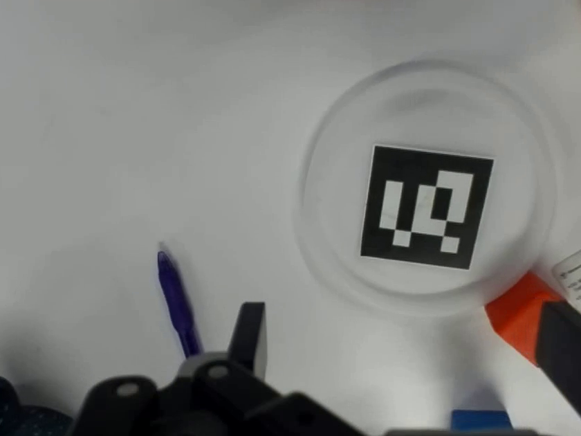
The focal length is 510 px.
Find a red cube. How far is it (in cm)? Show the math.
Position in the image: (520, 315)
Opposite edges: (505, 341), (550, 287)
Span in pixels = sqrt((550 - 505)^2 + (341 - 287)^2) = 70 px
Actual span ≈ 3.4 cm
Depth = focal length * actual span / span in pixels = 510 * 3.4 / 70 = 24.8 cm
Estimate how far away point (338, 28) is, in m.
0.232
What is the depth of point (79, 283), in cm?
29.7
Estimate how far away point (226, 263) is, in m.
0.279
